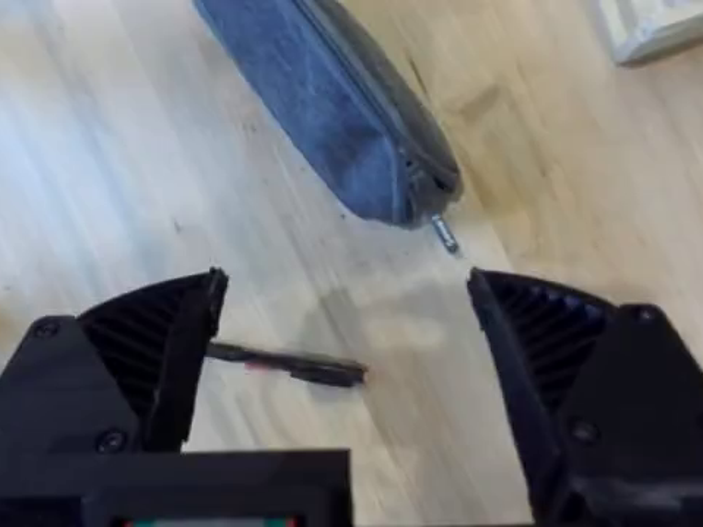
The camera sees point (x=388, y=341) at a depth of 39 centimetres.
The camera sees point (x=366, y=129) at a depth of 31 centimetres.
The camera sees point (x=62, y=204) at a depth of 42 centimetres.
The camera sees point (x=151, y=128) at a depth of 41 centimetres.
